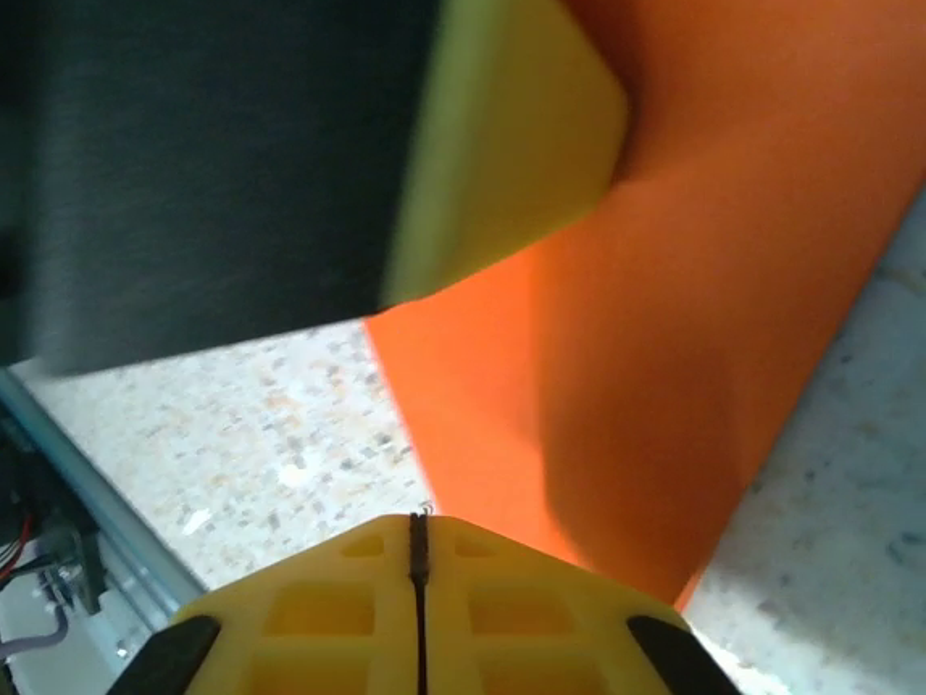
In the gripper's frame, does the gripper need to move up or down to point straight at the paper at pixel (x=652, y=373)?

up

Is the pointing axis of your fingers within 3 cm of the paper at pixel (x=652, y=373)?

no

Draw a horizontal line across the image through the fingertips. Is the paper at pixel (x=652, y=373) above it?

yes

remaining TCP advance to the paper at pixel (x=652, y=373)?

1.0 cm

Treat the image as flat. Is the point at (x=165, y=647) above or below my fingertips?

below

